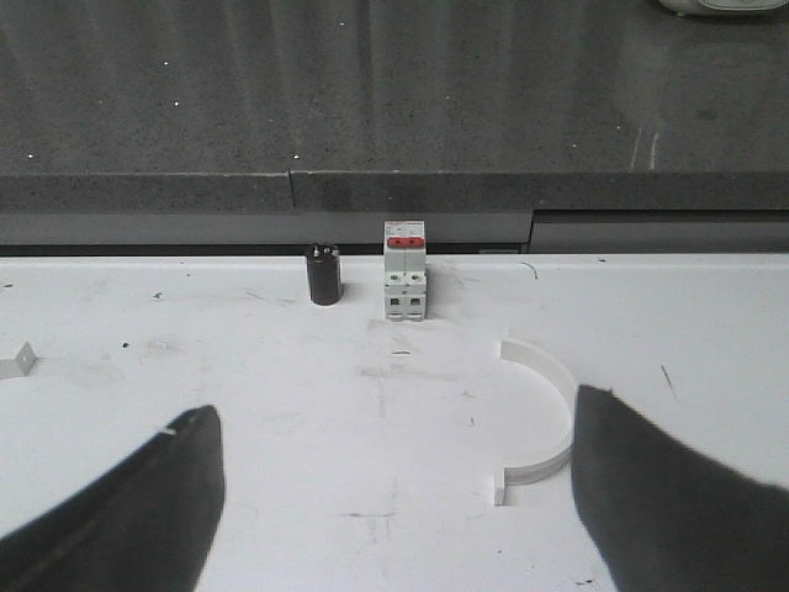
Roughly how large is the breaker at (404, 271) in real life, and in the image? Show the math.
Real size: about 8.5 cm
Opposite edges: (404, 221), (404, 318)
Apparent size = 318 - 221 = 97 px
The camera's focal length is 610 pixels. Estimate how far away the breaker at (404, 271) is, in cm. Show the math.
Depth = focal length * real size / apparent size = 610 * 8.5 / 97 = 53.5 cm
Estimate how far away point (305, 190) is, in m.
0.555
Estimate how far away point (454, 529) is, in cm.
38.6
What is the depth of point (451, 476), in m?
0.415
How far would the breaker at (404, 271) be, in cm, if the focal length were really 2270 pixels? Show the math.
Depth = focal length * real size / apparent size = 2270 * 8.5 / 97 = 198.9 cm
